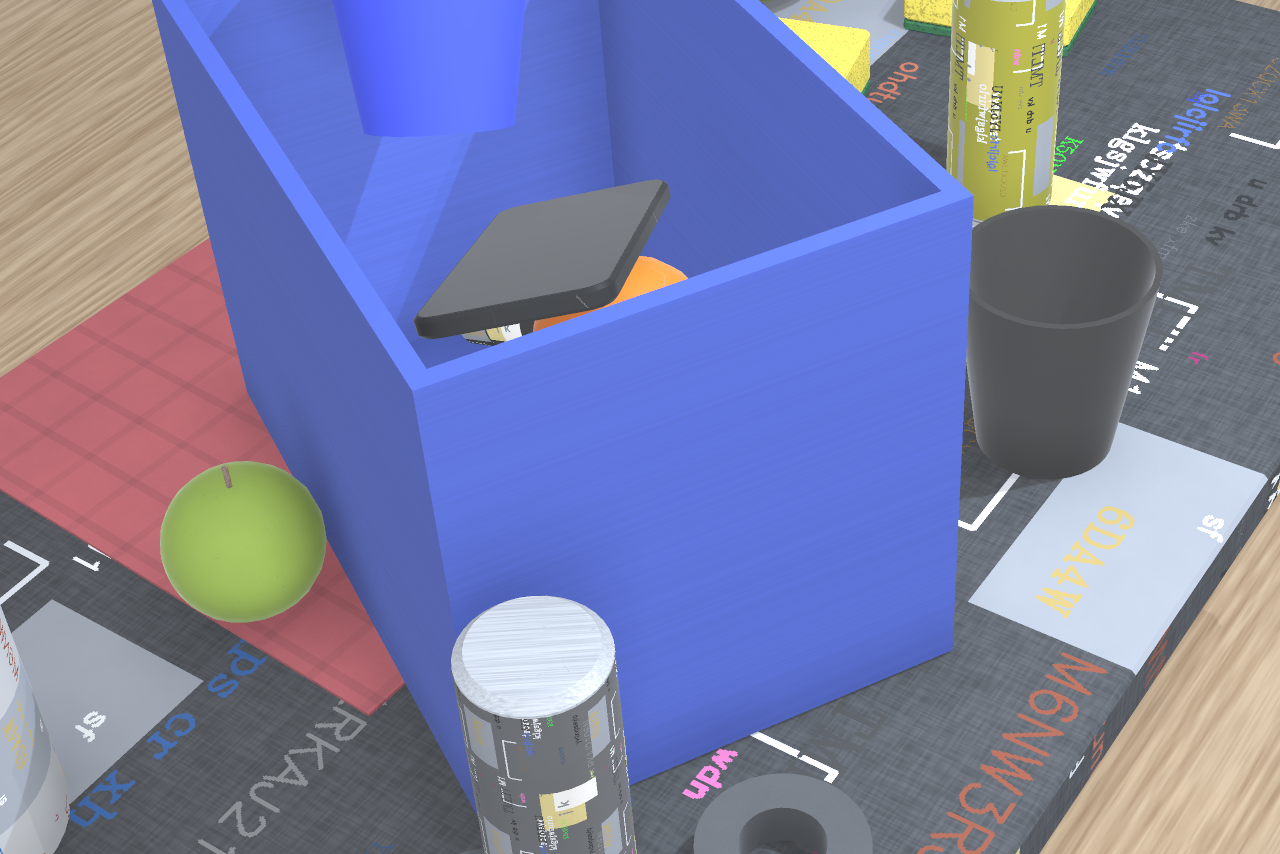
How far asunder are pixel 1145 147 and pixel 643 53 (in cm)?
32.2

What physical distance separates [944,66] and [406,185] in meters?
0.362

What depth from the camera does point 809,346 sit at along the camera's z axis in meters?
0.709

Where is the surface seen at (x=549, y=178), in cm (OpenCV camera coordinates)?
(-4.2, -11.6, 99.3)

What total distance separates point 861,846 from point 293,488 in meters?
0.276

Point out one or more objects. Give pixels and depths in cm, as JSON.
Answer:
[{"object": "phone", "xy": [546, 260], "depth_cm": 78.1}]

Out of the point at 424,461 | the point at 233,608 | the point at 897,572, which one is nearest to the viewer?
the point at 424,461

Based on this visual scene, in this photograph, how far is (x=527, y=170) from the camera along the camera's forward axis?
98.5 cm

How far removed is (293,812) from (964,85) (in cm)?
47.2

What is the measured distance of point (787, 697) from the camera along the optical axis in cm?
81.6

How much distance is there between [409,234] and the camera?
38.43 inches

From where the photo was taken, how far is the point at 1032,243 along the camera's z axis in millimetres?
919

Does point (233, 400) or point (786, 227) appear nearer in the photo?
point (786, 227)

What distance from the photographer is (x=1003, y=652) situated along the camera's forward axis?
845 mm

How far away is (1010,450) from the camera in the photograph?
2.997 feet

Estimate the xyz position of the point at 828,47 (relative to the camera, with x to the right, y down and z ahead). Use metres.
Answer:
(0.100, -0.202, 1.127)

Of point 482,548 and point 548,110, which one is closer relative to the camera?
point 482,548

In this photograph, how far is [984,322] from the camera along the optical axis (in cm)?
86.8
